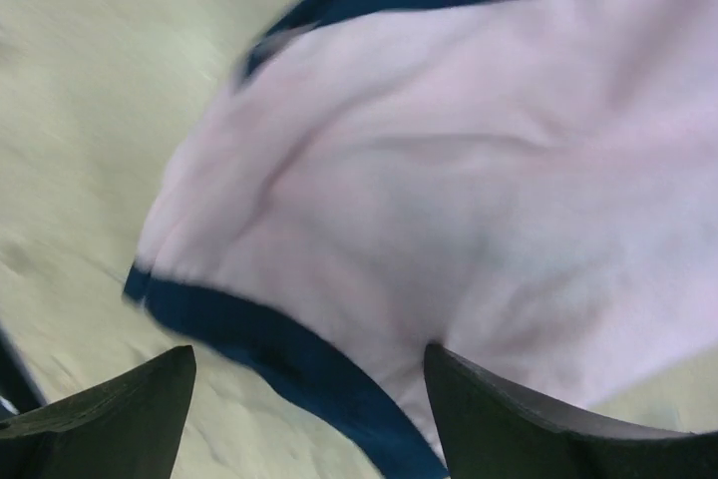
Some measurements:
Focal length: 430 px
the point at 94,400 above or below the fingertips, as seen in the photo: below
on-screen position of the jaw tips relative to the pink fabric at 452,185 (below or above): below
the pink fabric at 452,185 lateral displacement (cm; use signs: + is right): +4
